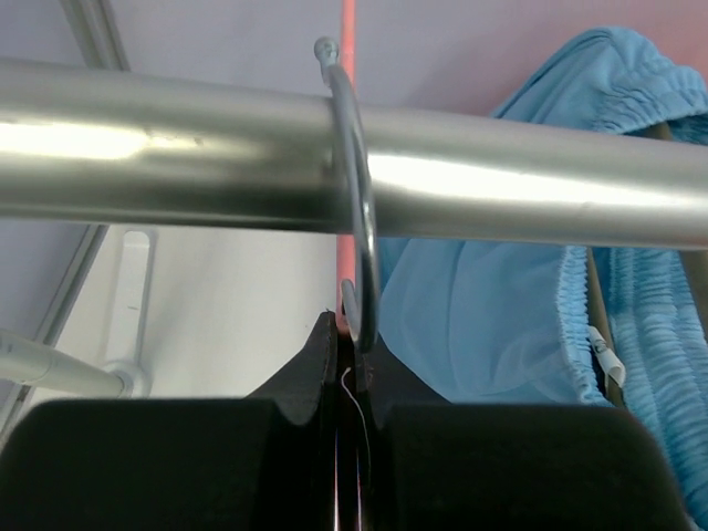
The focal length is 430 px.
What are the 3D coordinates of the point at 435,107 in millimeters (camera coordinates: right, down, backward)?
(84, -170, -452)

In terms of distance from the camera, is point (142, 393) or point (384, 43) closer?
point (384, 43)

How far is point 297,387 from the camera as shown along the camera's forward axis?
8.4cm

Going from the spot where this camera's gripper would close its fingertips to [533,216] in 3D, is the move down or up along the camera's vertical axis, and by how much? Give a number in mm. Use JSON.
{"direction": "up", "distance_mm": 31}

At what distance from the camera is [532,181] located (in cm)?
9.5

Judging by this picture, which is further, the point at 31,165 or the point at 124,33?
the point at 124,33

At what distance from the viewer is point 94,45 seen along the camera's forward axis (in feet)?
1.405

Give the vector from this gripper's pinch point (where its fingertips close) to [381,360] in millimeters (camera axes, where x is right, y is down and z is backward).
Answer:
(8, 2, 49)

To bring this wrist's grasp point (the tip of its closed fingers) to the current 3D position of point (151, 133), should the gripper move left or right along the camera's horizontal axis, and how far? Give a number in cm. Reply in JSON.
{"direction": "left", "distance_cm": 3.5}

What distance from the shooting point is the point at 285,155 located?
0.082m

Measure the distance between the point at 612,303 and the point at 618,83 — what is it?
0.131 metres

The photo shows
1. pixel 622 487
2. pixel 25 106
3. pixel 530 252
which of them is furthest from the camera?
pixel 530 252

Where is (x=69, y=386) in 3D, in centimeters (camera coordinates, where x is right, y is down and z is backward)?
(-20.0, 8.2, -29.7)

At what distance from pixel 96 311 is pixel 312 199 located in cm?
49.7

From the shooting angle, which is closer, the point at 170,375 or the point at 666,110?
the point at 666,110

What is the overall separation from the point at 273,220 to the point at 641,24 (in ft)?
1.283

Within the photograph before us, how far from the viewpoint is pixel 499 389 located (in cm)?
30.8

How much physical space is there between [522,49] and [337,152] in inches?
14.40

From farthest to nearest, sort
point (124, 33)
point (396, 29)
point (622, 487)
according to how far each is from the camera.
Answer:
point (124, 33), point (396, 29), point (622, 487)

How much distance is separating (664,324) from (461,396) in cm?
16.6

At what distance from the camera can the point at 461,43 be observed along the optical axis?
1.240 feet

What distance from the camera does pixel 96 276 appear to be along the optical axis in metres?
0.501

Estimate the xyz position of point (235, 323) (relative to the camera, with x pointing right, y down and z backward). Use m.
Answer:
(-0.147, 0.066, -0.526)

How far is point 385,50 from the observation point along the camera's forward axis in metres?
0.399

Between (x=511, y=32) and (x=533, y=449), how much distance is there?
40.9 cm

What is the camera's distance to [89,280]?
0.499 metres

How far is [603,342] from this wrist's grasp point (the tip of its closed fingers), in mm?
149
